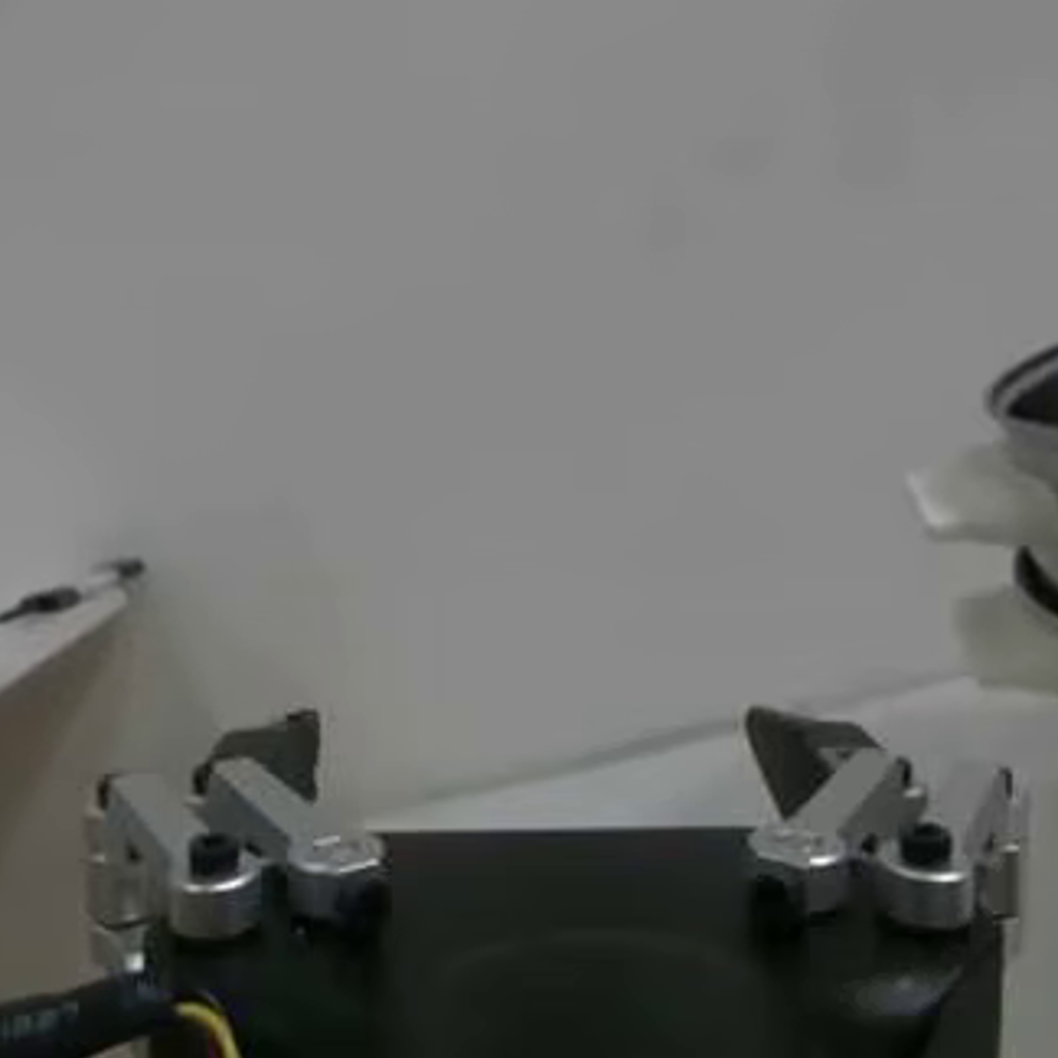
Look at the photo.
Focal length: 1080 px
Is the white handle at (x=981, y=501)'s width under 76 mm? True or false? true
